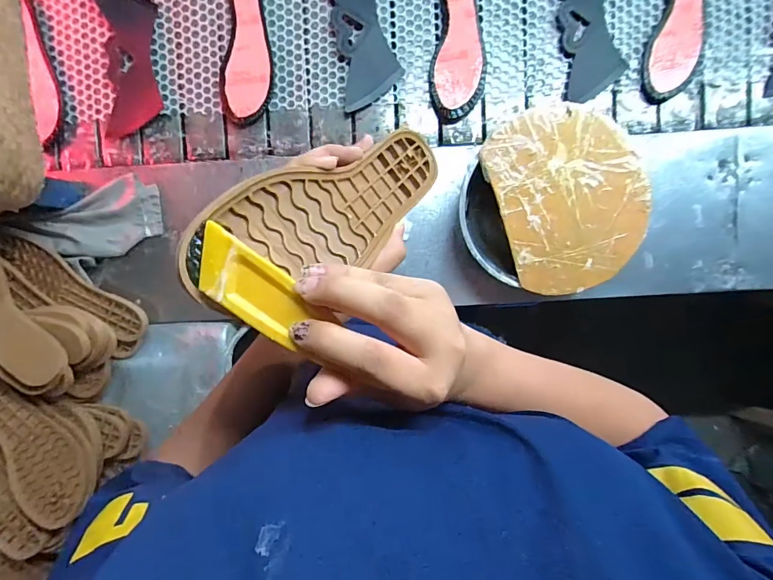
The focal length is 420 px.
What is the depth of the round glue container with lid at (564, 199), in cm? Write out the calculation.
Edge pixels: (542, 106), (597, 285)
Actual span ≈ 25.9 cm
Span in pixels = √((597 - 542)² + (285 - 106)²) = 187 px
Depth = focal length × actual span / span in pixels = 420 × 25.9 / 187 = 58.2 cm
